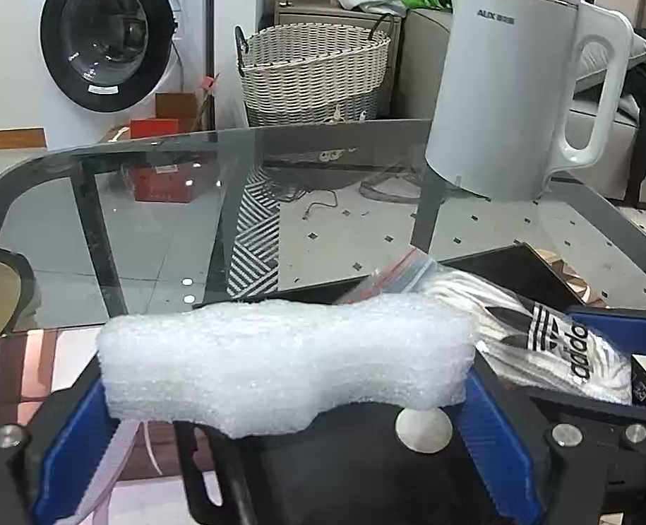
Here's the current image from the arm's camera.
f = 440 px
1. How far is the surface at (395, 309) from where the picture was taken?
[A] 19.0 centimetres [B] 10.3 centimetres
[B]
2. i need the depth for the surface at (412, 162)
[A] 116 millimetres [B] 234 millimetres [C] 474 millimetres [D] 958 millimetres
[C]
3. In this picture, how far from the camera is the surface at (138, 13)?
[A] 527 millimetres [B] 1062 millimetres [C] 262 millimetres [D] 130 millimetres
[B]
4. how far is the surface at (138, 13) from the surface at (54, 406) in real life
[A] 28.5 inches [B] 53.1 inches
[B]
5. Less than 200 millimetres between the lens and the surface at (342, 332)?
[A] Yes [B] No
[A]
